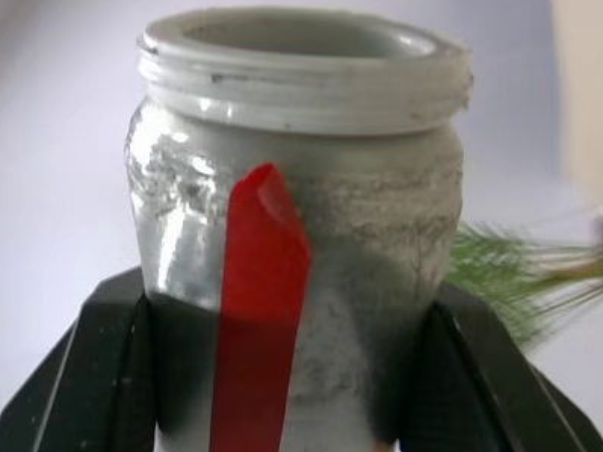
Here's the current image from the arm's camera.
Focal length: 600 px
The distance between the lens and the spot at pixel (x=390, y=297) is 7.2 cm.
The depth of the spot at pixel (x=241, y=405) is 7.3 cm.
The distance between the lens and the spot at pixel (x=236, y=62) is 6.3 cm.
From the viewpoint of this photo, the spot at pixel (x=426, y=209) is 7.0 cm away.
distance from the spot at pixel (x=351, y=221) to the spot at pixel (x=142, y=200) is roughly 2.6 cm
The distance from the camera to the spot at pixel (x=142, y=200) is 7.3 cm.
